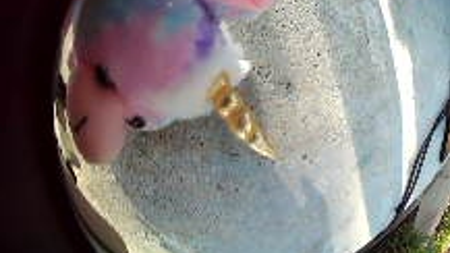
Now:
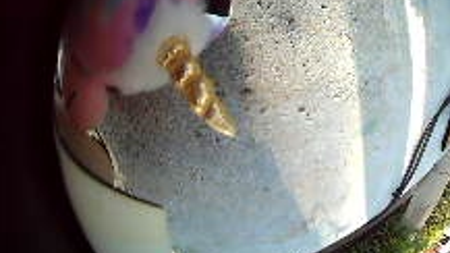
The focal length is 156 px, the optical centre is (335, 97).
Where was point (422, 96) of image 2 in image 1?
[413, 120]
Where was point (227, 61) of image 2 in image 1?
hidden
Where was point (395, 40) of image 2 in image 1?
[382, 79]
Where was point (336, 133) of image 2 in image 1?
[337, 170]
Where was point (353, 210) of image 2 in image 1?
[358, 231]
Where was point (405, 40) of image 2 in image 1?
[392, 76]
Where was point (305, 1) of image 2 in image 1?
[299, 64]
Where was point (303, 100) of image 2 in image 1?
[305, 149]
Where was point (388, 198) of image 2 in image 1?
[391, 214]
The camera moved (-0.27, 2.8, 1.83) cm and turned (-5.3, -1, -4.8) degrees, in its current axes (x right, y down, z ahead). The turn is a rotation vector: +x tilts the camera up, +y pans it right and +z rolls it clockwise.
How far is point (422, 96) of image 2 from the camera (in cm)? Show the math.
Match in image 1: (413, 120)
Lens distortion: too large to triangulate
Estimated depth ≈ 21.3 cm
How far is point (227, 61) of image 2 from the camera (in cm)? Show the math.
Match in image 1: hidden, so can't triangulate
Estimated depth ≈ 7.9 cm
